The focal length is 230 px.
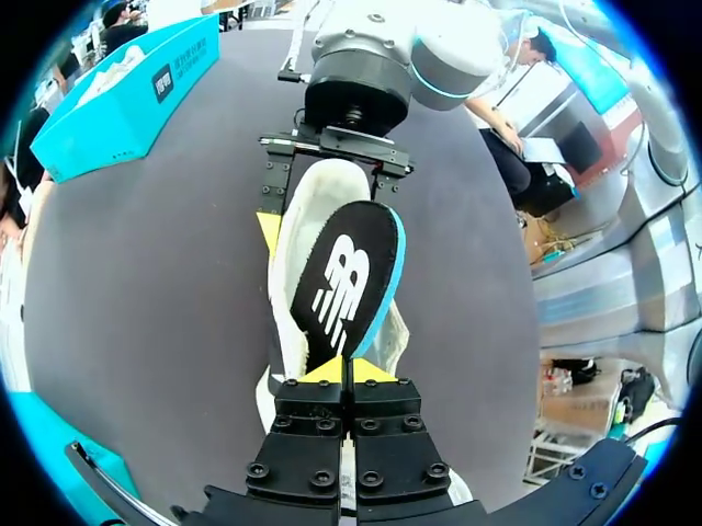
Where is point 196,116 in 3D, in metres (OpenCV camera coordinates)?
(-0.242, -0.241, 0.249)

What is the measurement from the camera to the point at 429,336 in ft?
0.800

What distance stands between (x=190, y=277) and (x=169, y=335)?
65mm

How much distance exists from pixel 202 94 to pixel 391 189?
0.395 metres

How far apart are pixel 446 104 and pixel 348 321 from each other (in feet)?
1.091

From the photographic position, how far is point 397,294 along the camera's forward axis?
249mm

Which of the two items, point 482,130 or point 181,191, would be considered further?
point 482,130

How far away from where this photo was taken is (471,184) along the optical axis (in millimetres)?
344

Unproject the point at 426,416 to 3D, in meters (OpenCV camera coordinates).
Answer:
(0.088, 0.170, 0.215)

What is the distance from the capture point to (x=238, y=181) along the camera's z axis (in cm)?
23.8

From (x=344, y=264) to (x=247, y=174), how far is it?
20.3 cm

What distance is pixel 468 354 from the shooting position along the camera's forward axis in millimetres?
251

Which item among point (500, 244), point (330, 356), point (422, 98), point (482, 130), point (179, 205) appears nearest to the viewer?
point (330, 356)

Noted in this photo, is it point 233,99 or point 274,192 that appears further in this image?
point 233,99

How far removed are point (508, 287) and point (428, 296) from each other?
0.163 meters

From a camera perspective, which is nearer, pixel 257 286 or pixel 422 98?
pixel 257 286

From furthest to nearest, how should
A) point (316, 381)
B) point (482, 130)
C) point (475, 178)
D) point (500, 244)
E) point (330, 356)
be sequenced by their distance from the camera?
point (482, 130) > point (475, 178) > point (500, 244) > point (330, 356) > point (316, 381)

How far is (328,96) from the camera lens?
0.114m

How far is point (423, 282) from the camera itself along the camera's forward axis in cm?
26.2

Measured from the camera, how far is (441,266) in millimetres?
275

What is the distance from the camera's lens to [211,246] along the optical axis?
0.690 ft

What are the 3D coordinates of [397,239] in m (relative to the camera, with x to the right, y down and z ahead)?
(0.023, -0.013, 0.107)

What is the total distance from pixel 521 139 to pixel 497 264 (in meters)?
1.235
